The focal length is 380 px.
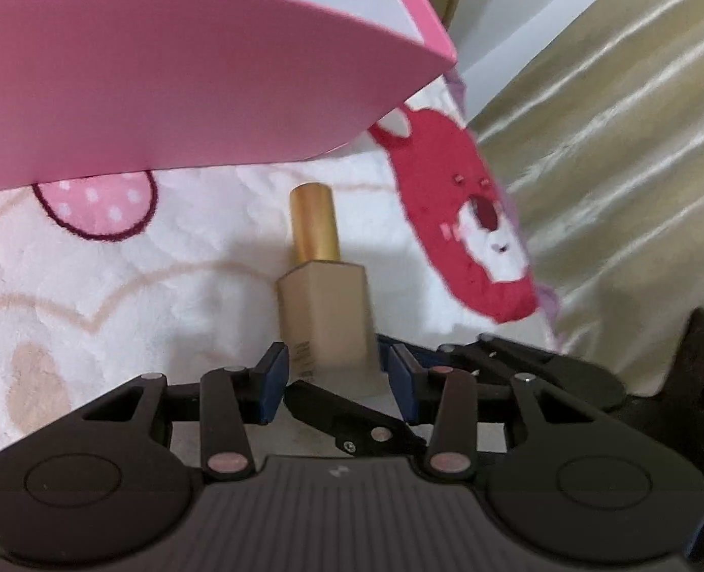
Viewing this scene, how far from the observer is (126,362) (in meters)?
0.124

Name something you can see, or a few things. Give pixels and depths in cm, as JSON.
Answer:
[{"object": "fluffy white bed blanket", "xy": [78, 306], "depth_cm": 11.8}, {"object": "shiny gold-beige curtain", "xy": [611, 129], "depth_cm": 47.1}, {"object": "gold cylindrical cap", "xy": [314, 224], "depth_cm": 18.3}]

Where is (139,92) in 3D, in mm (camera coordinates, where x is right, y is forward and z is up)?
(-69, 98, 63)

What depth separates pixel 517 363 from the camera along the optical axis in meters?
0.171

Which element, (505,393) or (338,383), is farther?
(338,383)

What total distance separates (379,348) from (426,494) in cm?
11.5

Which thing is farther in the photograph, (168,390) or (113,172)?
(113,172)

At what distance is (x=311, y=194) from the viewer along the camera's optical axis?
18.6cm

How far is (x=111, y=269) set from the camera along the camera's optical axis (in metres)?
0.131

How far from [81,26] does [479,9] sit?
30.85 inches

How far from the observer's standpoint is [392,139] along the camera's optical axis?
266 mm

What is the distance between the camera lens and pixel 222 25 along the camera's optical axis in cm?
8.4

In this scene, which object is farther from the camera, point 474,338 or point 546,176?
point 546,176

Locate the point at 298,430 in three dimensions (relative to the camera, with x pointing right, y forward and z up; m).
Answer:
(-0.023, 0.157, -0.064)

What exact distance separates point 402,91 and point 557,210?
527 millimetres

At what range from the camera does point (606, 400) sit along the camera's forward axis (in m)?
0.139

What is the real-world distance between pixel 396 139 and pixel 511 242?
0.492 feet

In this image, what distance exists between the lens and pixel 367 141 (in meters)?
0.248
